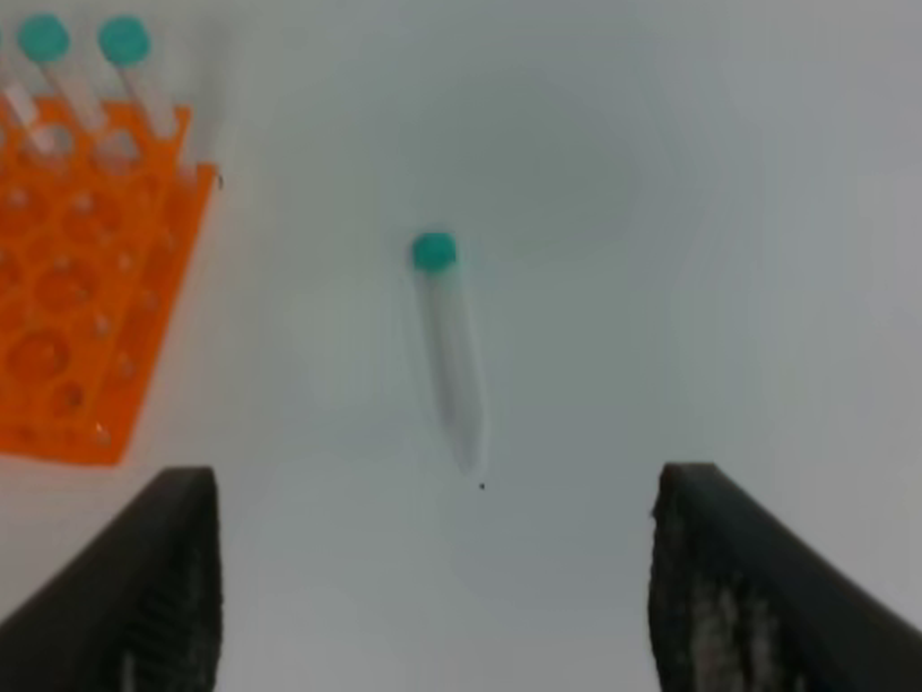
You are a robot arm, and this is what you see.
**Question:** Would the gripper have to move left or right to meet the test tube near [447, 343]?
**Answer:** Right.

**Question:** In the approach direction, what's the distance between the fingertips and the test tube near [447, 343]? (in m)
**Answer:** 0.345 meters.

